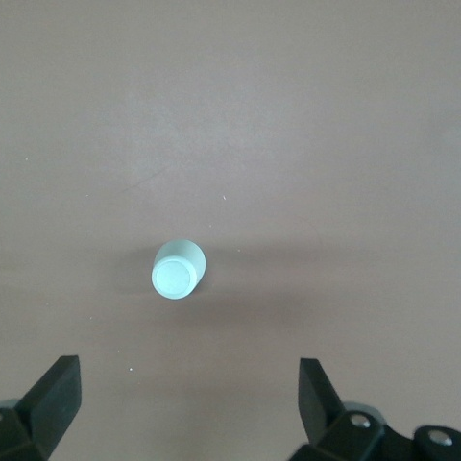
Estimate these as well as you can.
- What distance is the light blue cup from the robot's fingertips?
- 29.5 cm
